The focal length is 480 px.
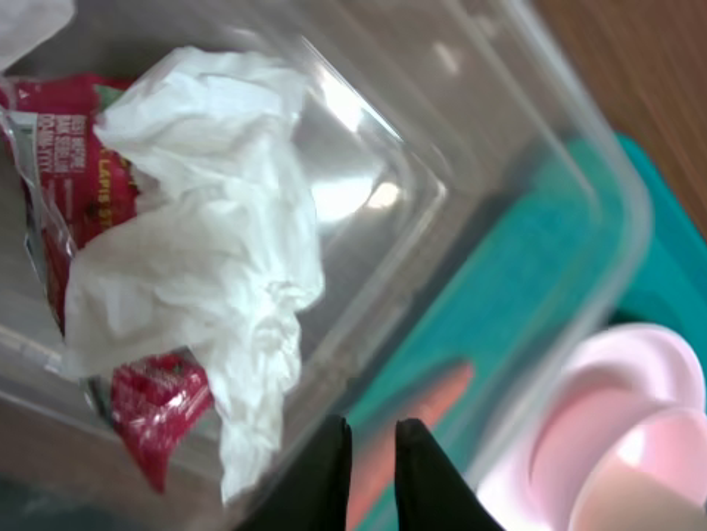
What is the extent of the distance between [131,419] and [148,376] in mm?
16

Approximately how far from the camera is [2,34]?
0.425 feet

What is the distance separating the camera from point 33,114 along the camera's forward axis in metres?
0.135

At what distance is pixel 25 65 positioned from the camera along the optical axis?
0.535 ft

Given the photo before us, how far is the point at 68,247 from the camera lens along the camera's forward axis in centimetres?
14.1

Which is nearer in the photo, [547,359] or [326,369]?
[326,369]

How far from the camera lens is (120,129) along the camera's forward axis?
13.6cm

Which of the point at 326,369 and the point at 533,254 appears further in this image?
the point at 533,254

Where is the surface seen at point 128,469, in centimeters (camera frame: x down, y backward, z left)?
(9.0, -21.4, 9.9)

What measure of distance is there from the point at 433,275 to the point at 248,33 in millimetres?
133

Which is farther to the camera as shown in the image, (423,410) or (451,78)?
(423,410)

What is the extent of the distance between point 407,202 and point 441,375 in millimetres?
96

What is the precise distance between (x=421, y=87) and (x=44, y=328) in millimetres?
183

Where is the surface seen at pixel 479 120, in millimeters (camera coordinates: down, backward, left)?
(-70, -227, -61)

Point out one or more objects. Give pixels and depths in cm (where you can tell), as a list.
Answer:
- napkin (209,252)
- tub (492,162): 23.4 cm
- wrapper (41,140): 13.6 cm

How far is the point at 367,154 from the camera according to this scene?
211 millimetres

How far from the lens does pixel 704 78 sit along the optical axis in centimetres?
27.5

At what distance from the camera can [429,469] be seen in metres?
0.069
